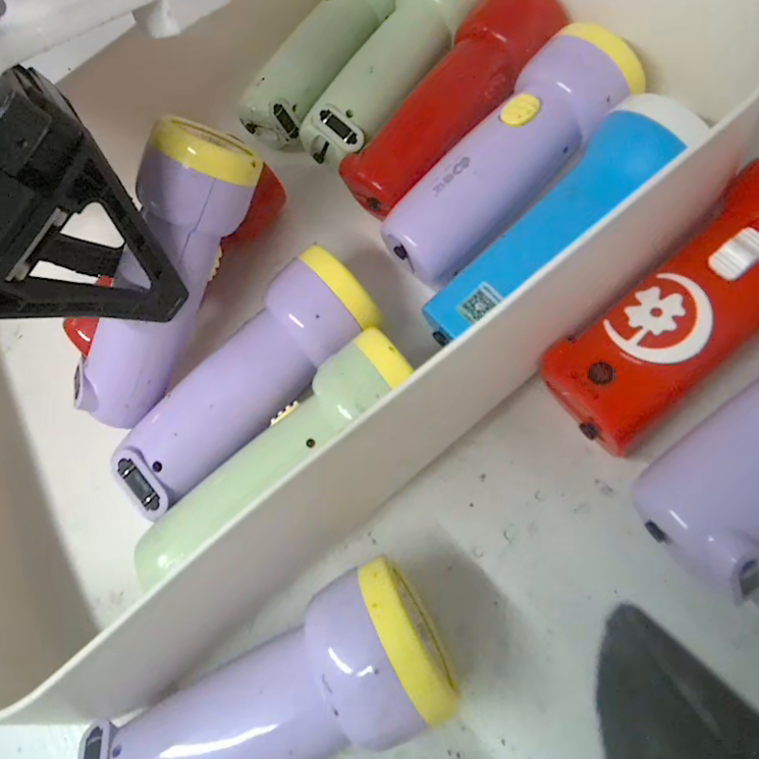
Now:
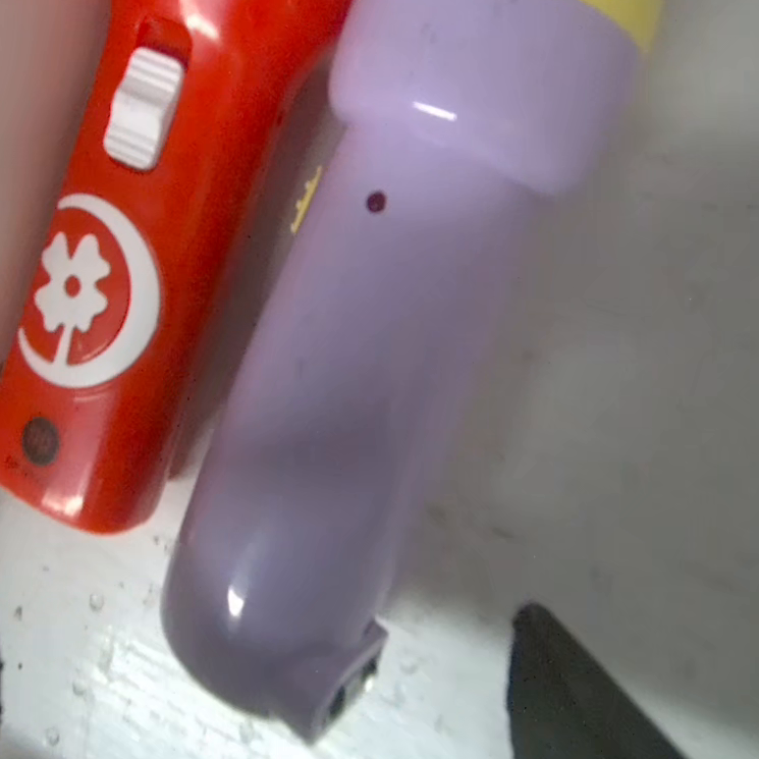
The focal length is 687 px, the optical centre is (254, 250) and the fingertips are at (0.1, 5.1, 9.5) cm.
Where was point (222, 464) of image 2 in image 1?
[720, 429]
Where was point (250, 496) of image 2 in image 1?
[741, 449]
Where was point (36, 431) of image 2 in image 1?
[599, 368]
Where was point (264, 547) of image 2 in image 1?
[736, 473]
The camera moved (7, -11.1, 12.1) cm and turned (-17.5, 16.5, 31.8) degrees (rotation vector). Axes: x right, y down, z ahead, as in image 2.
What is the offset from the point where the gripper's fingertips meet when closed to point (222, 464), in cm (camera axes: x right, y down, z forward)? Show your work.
In image 1: (720, 429)
Lens distortion: small
Corrected for the turn = (720, 429) rotated by (17.5, -16.5, -31.8) degrees = (452, 26)
Disparity in y = 26 − 464 = -438 px
Pixels from centre = 26 − 250 = -224 px
Depth = (focal length × move down − pixels from centre × move ahead) / disparity = (687 × (-11.1) − (-224) × 12.1) / (-438) = (-7625.7 − (-2710.4)) / (-438) = -4915.3 / (-438) = 11.2 cm
Right of the camera ≈ -0.5 cm
Down from the camera ≈ 3.2 cm
From the fingertips = (right, down, depth) − fingertips = (-0.5, 3.2, 11.2) − (0.1, 5.1, 9.5) = (-0.6, -1.9, 1.7) cm
If I closed now, would that point be between the fingertips? no
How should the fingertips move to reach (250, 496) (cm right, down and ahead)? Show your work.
In image 1: (741, 449)
Lens distortion: small
Corrected for the turn = (741, 449) rotated by (17.5, -16.5, -31.8) degrees = (472, 33)
Disparity in y = 33 − 496 = -463 px
Pixels from centre = 33 − 250 = -217 px
Depth = (focal length × move down − pixels from centre × move ahead) / disparity = (687 × (-11.1) − (-217) × 12.1) / (-463) = (-7625.7 − (-2625.7)) / (-463) = -5000 / (-463) = 10.8 cm
Right of the camera ≈ -0.1 cm
Down from the camera ≈ 3.6 cm
From the fingertips = (right, down, depth) − fingertips = (-0.1, 3.6, 10.8) − (0.1, 5.1, 9.5) = (-0.2, -1.5, 1.3) cm
If I closed now, would that point be between the fingertips? no
